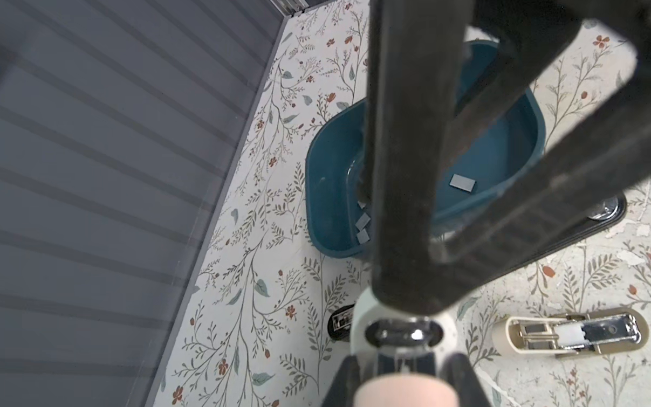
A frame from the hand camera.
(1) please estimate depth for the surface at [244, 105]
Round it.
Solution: Roughly 70 centimeters.
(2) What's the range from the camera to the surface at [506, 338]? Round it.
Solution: Roughly 23 centimeters.
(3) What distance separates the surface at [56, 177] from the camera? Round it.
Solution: Roughly 51 centimeters.
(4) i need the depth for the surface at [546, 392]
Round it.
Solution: Roughly 26 centimeters.
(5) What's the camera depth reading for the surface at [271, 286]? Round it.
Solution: Roughly 48 centimeters.
